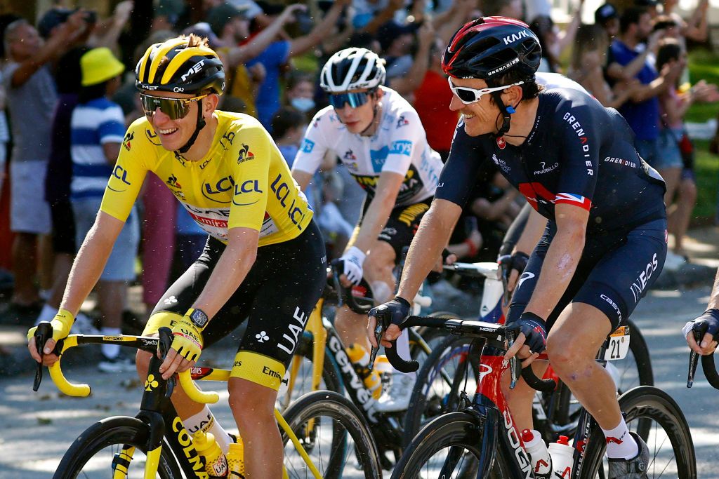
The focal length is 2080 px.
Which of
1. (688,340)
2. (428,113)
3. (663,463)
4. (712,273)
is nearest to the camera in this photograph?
(688,340)

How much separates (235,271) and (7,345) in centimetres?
856

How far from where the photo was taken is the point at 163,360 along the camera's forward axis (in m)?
6.99

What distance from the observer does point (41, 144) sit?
1731 centimetres

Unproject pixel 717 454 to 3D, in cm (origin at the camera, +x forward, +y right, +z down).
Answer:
(1192, 206, 124)

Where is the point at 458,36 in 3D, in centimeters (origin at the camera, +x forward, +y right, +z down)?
(842, 40, -82)

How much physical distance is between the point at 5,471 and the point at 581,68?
36.1ft

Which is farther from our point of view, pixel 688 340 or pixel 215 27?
pixel 215 27

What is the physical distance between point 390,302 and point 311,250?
1.08 meters

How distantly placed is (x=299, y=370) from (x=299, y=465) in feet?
4.80

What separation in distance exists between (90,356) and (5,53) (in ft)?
10.6

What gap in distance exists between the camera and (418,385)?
10898 millimetres

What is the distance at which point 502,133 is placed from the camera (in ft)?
28.0

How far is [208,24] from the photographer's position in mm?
18125

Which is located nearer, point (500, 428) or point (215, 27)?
point (500, 428)

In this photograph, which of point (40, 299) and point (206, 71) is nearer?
point (206, 71)

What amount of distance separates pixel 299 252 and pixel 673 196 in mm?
15085

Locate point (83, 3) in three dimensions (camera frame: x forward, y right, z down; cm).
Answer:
(2720, -362, -309)

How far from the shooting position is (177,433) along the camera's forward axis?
26.0 ft

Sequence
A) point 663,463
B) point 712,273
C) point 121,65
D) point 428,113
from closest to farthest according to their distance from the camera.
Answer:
point 663,463 < point 121,65 < point 428,113 < point 712,273

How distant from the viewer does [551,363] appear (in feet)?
27.5

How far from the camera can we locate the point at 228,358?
55.2ft

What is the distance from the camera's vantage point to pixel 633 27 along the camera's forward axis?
73.1ft
